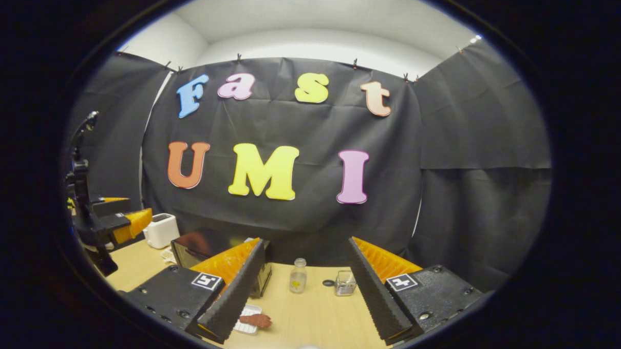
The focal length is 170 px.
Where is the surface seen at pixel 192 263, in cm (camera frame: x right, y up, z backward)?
(-42.6, -36.7, -39.2)

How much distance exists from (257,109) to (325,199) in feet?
2.201

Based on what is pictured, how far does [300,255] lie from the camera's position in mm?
789

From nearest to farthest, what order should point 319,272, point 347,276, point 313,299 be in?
point 313,299 → point 347,276 → point 319,272

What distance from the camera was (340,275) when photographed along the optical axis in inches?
20.88

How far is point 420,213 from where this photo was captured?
76.6 cm

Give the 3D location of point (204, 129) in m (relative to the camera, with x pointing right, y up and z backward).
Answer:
(-0.621, 0.308, -0.785)

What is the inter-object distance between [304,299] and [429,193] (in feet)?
2.738

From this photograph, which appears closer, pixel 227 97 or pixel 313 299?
pixel 313 299

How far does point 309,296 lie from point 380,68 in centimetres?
152.8

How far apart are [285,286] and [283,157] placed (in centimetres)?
68.0

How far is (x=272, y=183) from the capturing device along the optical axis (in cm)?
81.2

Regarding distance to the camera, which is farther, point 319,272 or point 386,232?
point 386,232

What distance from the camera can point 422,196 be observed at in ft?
2.566

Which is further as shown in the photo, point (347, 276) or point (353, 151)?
point (353, 151)

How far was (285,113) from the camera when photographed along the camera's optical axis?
32.60 inches

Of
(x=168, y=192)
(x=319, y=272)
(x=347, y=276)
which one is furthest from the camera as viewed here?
(x=168, y=192)

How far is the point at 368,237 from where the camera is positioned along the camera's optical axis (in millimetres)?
803

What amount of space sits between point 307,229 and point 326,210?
0.147m

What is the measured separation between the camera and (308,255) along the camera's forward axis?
79.0cm

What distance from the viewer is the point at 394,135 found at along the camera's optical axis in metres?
0.822

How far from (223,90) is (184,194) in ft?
2.516

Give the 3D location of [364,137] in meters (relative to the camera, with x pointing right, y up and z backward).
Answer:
(0.294, 0.228, -0.832)
